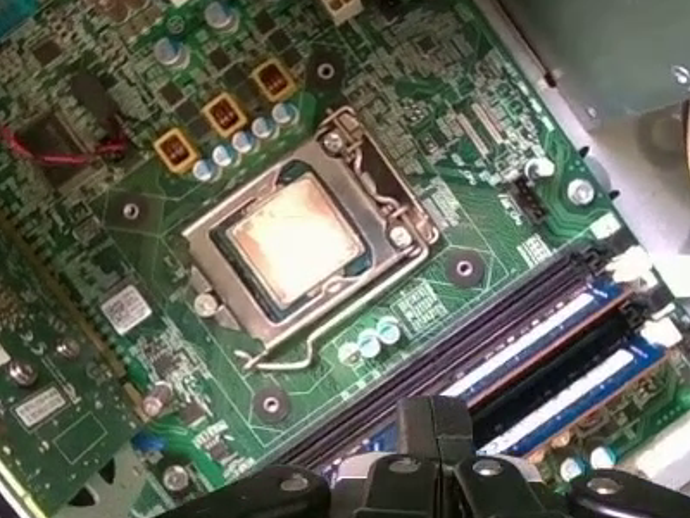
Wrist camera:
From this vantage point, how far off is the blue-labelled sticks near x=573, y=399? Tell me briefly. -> The camera sees the blue-labelled sticks near x=573, y=399 at a depth of 18.9cm.
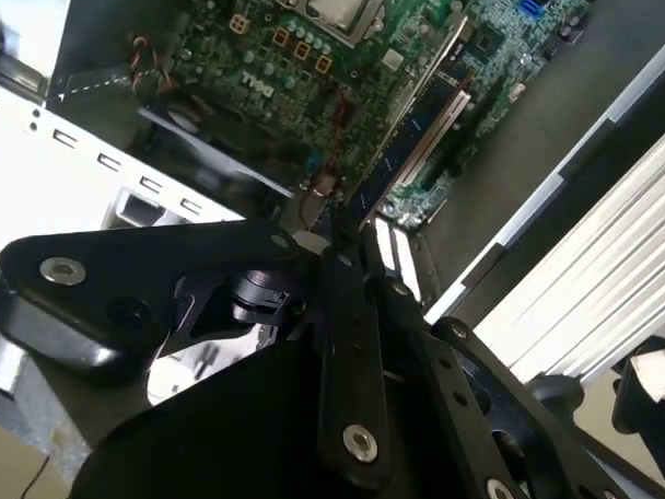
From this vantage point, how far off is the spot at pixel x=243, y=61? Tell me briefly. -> The camera sees the spot at pixel x=243, y=61 at a depth of 33.5cm.
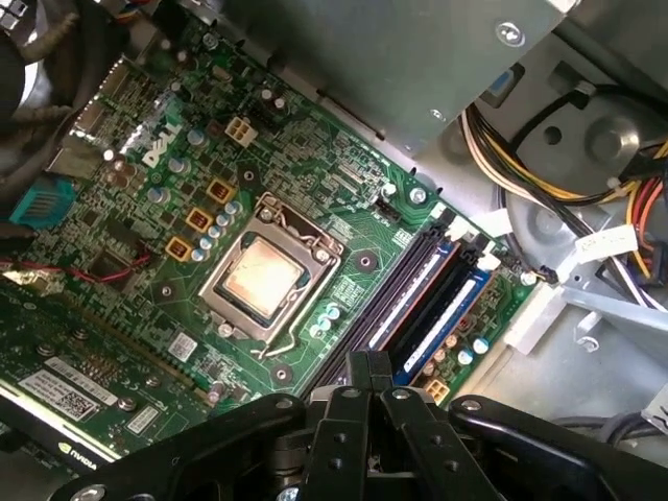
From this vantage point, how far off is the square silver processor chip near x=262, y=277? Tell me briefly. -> The camera sees the square silver processor chip near x=262, y=277 at a depth of 21.2cm.
